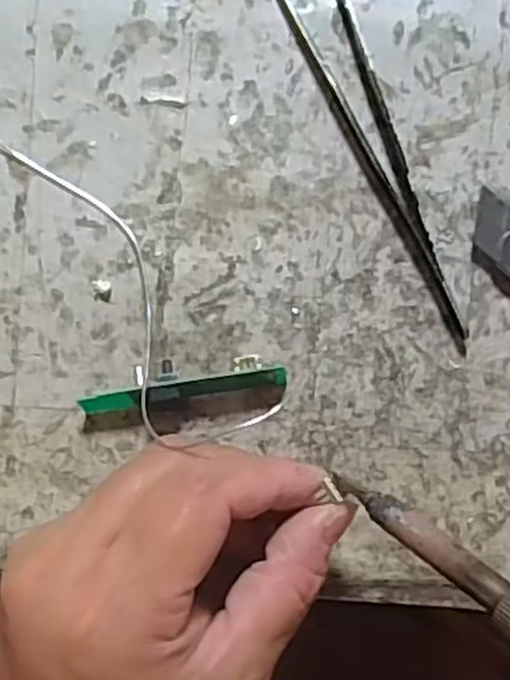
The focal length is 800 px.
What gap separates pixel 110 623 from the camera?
0.177 meters

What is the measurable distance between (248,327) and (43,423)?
7.0 centimetres

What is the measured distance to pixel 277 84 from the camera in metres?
0.250

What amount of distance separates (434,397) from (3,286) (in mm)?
137

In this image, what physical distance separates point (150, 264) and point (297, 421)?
0.216 feet

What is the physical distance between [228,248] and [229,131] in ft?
0.115

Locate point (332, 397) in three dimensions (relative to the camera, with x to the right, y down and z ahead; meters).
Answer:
(0.024, 0.018, 0.245)

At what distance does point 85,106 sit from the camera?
0.250 metres

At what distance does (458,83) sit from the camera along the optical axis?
0.819ft

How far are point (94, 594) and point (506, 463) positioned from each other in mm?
134

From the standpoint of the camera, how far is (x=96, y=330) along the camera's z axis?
0.811ft

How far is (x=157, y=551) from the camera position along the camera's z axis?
18.6cm

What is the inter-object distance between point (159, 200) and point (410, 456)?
110mm

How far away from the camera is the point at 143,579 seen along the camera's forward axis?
182 millimetres

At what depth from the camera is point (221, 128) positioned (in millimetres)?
250

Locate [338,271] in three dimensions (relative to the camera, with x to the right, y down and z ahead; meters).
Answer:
(0.026, -0.020, 0.248)

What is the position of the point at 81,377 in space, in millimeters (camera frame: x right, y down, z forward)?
(-54, 12, 247)

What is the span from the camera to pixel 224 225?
0.815 feet
